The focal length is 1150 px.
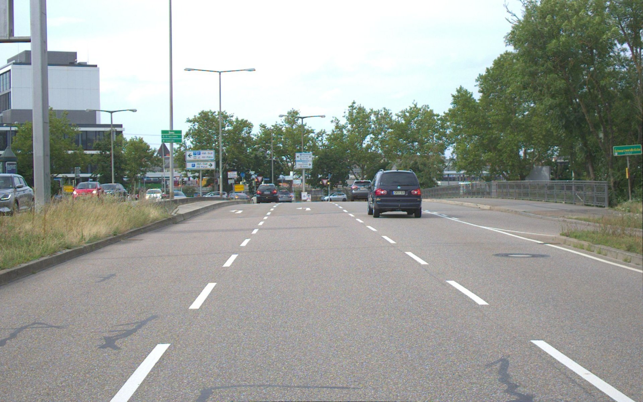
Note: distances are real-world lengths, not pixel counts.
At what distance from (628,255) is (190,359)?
13.4 metres

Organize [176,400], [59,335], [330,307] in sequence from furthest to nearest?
[330,307] → [59,335] → [176,400]

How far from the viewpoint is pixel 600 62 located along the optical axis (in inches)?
1777

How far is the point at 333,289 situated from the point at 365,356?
568cm

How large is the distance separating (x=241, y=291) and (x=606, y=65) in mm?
32335

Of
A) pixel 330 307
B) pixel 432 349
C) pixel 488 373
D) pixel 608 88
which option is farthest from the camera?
pixel 608 88

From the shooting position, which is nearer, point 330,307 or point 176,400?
point 176,400

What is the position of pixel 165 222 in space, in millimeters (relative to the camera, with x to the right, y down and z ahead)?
(-4847, 795, 36229)

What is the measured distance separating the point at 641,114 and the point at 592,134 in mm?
2159

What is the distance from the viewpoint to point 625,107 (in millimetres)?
47142

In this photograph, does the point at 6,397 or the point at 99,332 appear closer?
the point at 6,397

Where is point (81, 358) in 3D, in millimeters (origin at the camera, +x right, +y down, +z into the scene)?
(-2004, 1350, 9662)

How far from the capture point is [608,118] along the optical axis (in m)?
46.1

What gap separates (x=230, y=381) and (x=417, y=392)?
1458 millimetres

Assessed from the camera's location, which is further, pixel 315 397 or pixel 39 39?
pixel 39 39

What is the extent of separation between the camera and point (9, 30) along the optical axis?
3156 cm

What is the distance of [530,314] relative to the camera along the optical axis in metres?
12.6

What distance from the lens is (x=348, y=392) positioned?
8.05m

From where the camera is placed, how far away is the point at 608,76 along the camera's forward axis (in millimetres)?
44879

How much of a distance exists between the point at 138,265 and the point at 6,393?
40.8 ft

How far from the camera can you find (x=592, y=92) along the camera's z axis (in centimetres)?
4607

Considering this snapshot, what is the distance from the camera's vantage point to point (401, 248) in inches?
926

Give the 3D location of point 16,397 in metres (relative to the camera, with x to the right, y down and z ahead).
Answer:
(-2.09, 1.37, 7.93)
